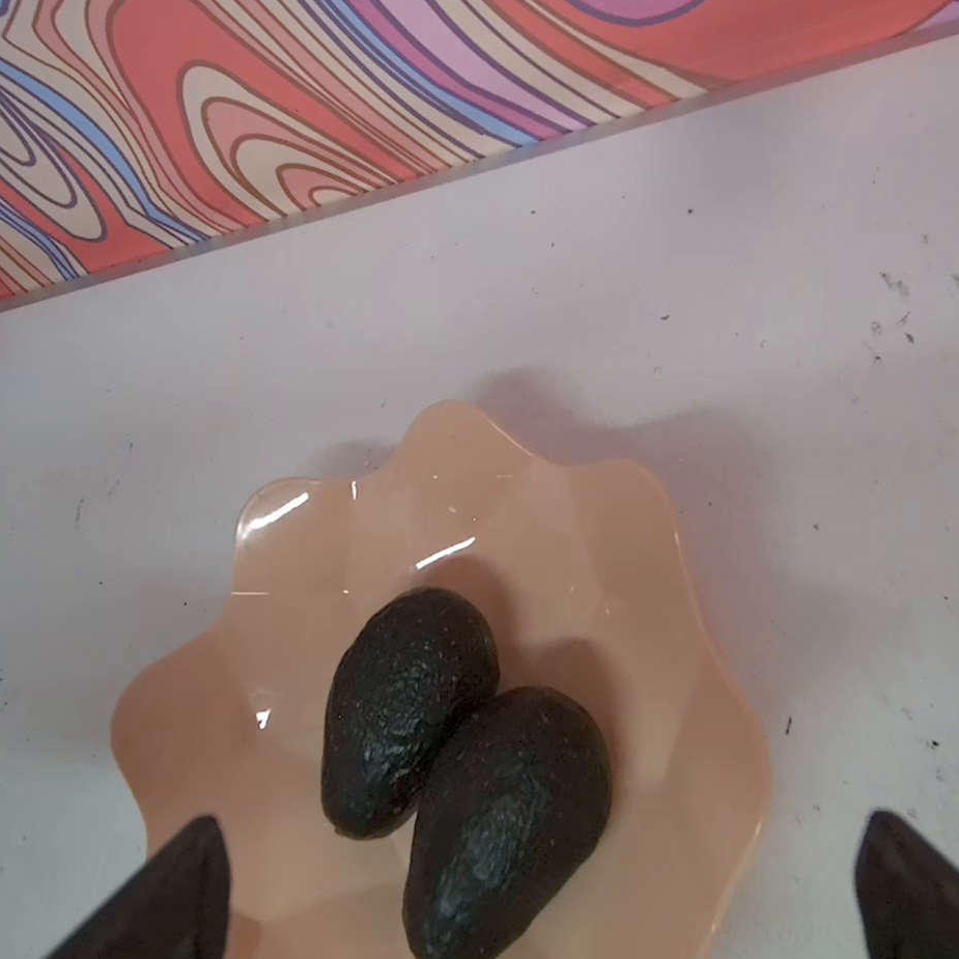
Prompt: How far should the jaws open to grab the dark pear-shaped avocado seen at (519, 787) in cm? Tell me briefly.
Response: Around 5.4 cm, I'd say.

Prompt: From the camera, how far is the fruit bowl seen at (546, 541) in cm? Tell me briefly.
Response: 29.3 cm from the camera.

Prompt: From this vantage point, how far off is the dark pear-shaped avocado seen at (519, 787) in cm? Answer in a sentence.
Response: The dark pear-shaped avocado seen at (519, 787) sits about 22.5 cm away.

